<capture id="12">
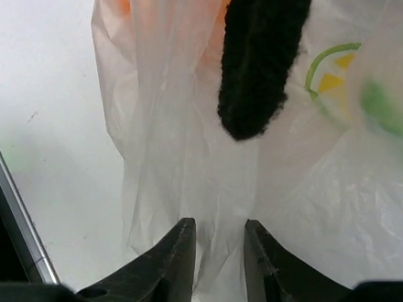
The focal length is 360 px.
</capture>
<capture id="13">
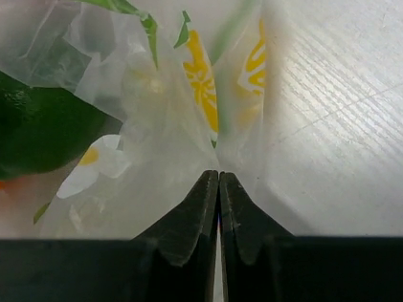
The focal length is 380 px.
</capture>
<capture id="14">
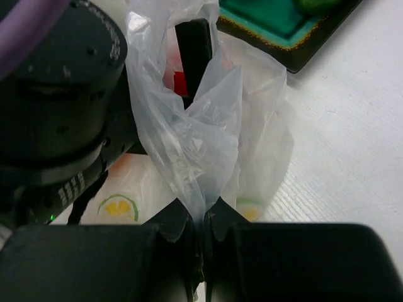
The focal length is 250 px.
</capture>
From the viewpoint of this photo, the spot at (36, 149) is eight centimetres away.
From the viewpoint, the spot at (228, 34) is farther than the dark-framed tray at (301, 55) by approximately five centimetres.
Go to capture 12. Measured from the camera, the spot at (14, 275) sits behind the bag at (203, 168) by three centimetres.
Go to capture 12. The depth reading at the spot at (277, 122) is eighteen centimetres.
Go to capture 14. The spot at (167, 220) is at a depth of eight centimetres.
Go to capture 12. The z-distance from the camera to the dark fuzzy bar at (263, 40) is eighteen centimetres.
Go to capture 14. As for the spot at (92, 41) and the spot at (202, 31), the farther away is the spot at (202, 31).
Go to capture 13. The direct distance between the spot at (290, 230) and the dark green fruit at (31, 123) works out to thirteen centimetres.
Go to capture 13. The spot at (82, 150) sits twenty-one centimetres from the camera.
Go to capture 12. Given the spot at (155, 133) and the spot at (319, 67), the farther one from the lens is the spot at (155, 133).
